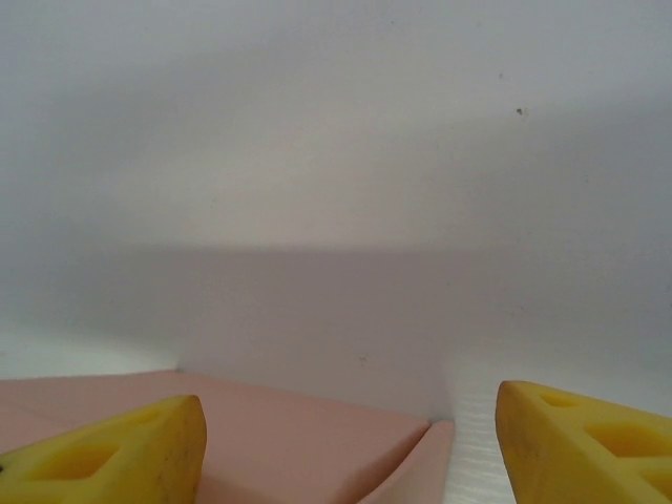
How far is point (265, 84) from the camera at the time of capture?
0.244 m

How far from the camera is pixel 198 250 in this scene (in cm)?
24.0

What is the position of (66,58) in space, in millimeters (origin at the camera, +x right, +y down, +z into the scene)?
(-227, -162, 340)

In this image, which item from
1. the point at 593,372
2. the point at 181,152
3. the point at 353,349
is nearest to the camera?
the point at 593,372

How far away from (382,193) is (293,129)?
0.068 metres

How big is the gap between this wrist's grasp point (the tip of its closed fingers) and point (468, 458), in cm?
9.5

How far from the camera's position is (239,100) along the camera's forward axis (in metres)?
0.249

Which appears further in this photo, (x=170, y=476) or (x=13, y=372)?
(x=13, y=372)

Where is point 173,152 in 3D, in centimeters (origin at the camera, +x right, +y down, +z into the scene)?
(-10.7, -6.4, 26.5)

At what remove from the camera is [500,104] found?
0.183m

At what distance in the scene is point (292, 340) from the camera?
0.666 ft

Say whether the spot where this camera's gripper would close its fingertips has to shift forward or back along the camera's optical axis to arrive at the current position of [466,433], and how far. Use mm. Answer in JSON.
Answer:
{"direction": "forward", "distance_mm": 69}

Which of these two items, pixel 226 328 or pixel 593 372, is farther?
pixel 226 328

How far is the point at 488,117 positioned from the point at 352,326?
0.113 meters

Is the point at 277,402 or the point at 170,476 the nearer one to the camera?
the point at 170,476

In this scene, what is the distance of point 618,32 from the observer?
0.551 ft

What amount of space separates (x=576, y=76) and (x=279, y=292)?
167 millimetres

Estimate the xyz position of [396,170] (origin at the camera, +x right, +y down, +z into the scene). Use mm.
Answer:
(28, -39, 198)

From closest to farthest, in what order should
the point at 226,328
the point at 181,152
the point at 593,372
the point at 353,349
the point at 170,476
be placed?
the point at 170,476 → the point at 593,372 → the point at 353,349 → the point at 226,328 → the point at 181,152

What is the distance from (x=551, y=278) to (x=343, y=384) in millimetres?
100

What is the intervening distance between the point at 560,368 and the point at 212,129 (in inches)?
8.87

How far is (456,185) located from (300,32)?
0.136 metres

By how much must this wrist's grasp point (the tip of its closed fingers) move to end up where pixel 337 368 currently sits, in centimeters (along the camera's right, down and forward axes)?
(-0.1, 1.9, 9.7)

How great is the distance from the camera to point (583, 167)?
16.4cm

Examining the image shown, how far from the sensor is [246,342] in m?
0.214

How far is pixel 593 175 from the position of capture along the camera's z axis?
0.530ft

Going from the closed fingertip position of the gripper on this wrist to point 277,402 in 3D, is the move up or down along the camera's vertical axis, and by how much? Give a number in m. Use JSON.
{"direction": "down", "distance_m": 0.035}
